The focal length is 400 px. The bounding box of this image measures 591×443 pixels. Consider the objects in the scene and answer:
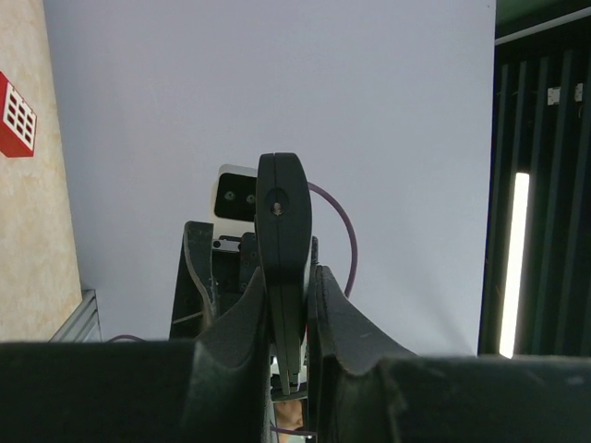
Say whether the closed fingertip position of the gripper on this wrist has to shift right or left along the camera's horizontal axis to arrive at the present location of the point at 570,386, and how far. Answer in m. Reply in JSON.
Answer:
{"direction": "right", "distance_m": 0.023}

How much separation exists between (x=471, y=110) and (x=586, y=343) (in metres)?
1.68

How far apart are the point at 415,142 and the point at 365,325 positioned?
2.907 feet

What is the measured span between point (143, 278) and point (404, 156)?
2.116 ft

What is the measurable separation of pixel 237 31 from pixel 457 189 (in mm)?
614

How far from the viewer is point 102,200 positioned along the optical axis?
81.5cm

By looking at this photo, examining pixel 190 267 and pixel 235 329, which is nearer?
pixel 235 329

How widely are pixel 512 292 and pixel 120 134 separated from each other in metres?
2.34

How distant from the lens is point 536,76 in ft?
7.26

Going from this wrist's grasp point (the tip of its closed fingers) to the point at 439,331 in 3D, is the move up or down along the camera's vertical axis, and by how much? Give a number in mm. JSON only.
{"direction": "down", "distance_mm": 267}

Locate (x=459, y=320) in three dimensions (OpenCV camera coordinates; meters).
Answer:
(0.427, 0.259, 1.034)

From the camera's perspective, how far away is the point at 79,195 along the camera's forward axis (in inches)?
31.64

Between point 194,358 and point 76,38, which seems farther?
point 76,38

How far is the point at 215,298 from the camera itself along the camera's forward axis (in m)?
0.24

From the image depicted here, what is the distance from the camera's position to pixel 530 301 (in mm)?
2310

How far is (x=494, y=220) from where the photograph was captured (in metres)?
2.52

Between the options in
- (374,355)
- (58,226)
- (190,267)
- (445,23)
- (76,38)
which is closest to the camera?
(374,355)

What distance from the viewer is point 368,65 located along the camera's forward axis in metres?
0.86

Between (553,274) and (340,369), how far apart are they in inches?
100.40

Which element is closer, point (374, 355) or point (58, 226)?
point (374, 355)

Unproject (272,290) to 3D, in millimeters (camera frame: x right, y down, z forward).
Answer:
(-6, 17, 101)

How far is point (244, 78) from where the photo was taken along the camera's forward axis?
0.82 metres

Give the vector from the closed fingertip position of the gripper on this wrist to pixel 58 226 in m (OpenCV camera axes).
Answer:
(-0.411, -0.010, 0.539)

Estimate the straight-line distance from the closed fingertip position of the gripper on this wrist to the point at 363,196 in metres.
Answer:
0.79

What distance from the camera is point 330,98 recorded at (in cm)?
86.2

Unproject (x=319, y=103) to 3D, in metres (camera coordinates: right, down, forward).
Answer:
(0.051, -0.254, 0.859)

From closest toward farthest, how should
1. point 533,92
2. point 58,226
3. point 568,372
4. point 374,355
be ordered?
point 568,372, point 374,355, point 58,226, point 533,92
